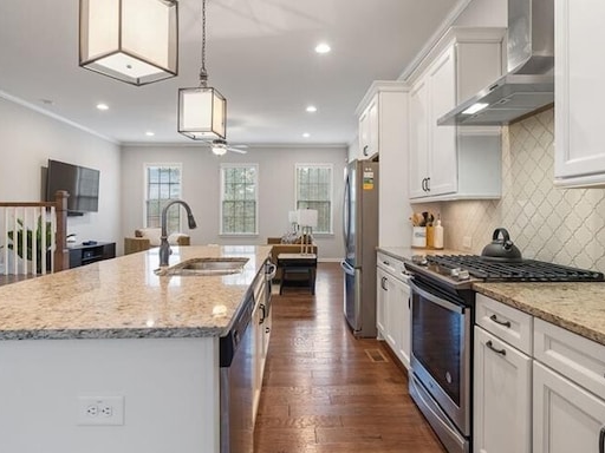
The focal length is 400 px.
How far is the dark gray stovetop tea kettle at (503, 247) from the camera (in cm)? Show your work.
Opposite edges: (480, 254), (521, 254)
Physical size ≈ 23.7 cm
Size in pixels = 521 − 480 = 41 px
Depth = focal length × physical size ÷ size in pixels = 400 × 23.7 ÷ 41 = 231.2 cm
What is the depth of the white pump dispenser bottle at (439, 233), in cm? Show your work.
Opposite edges: (438, 217), (438, 249)
Physical size ≈ 29.1 cm
Size in pixels = 249 − 217 = 32 px
Depth = focal length × physical size ÷ size in pixels = 400 × 29.1 ÷ 32 = 363.8 cm
